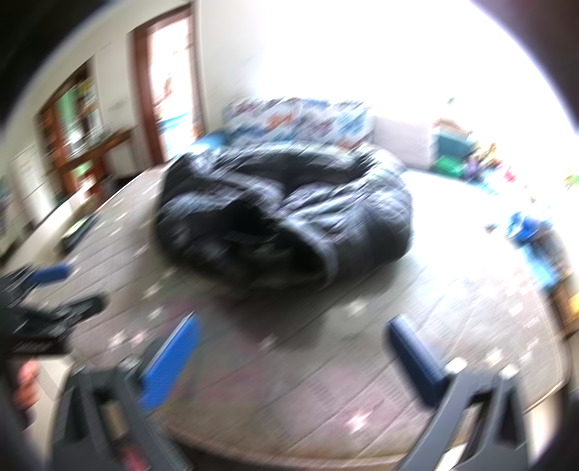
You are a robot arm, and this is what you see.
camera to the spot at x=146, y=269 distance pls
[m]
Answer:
0.320
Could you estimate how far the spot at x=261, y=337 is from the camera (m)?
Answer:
0.232
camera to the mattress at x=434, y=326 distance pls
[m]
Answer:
0.226
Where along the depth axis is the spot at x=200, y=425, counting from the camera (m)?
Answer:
0.152
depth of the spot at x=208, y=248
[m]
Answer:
0.240
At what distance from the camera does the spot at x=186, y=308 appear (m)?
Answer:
0.263
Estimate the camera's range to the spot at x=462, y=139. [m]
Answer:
1.422
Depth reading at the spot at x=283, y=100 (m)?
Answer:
1.501
